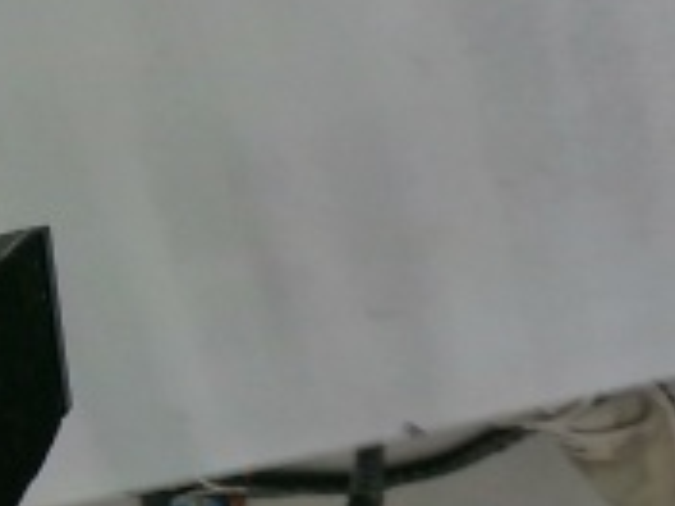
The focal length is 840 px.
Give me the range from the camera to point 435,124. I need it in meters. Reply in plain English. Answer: From the lens, point 435,124 is about 0.152 meters away.
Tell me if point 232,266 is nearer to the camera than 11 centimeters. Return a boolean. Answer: False
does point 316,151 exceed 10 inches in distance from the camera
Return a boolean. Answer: False
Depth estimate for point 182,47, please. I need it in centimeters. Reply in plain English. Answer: In this image, the depth of point 182,47 is roughly 14.9 centimeters.
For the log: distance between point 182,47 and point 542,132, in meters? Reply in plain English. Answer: The vector from point 182,47 to point 542,132 has a length of 0.067 meters.
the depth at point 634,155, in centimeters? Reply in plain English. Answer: Point 634,155 has a depth from the camera of 15.2 centimeters.
